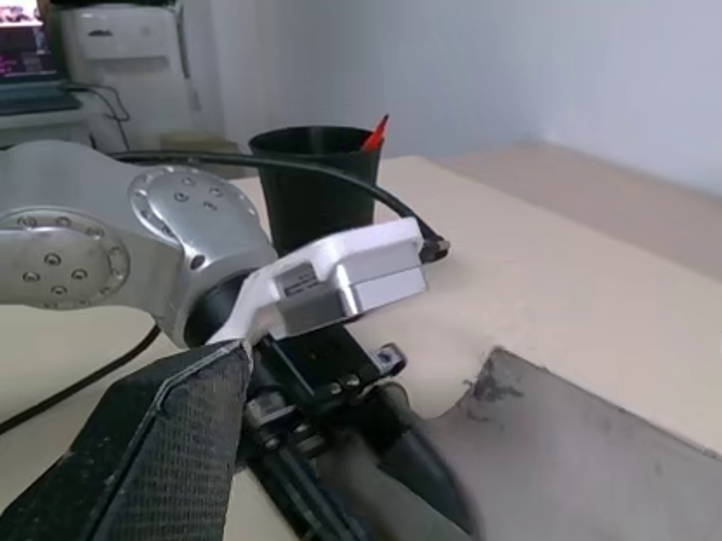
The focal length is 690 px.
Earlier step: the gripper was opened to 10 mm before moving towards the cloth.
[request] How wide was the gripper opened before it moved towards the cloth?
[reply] 10 mm
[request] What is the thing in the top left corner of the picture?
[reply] It is a screen that is switched on, apparently a laptop.
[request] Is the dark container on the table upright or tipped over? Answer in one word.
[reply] Upright
[request] Camera distance of the spot at (616,436)?
[reply] Depth: 0.289 meters.
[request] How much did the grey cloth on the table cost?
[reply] The photo can't tell me that.
[request] Depth of the point near (584,514) from the viewer?
[reply] Roughly 0.273 meters from the viewpoint.
